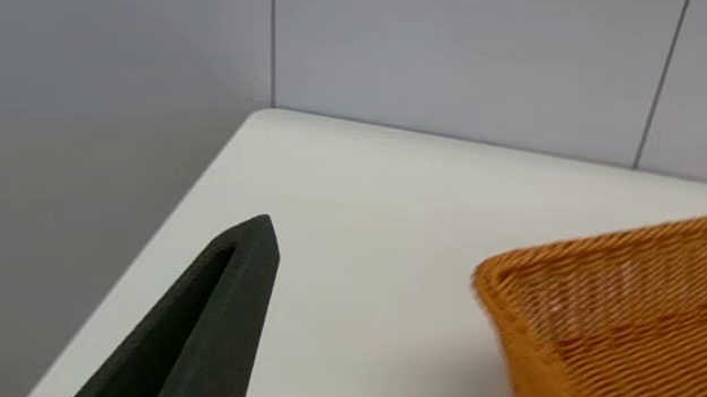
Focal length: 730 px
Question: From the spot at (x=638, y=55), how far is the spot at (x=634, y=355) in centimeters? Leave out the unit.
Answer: 34.4

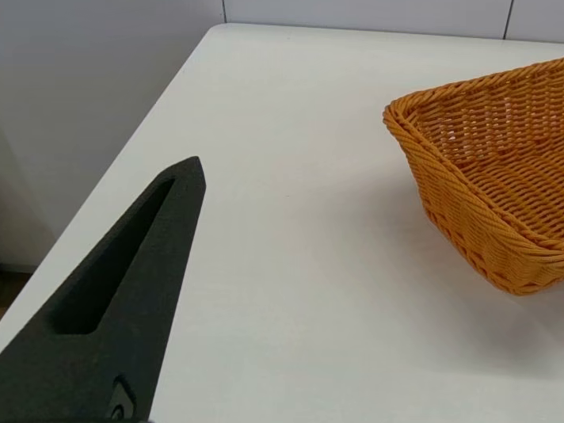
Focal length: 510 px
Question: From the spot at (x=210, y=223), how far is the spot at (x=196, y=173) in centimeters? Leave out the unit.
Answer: 30.8

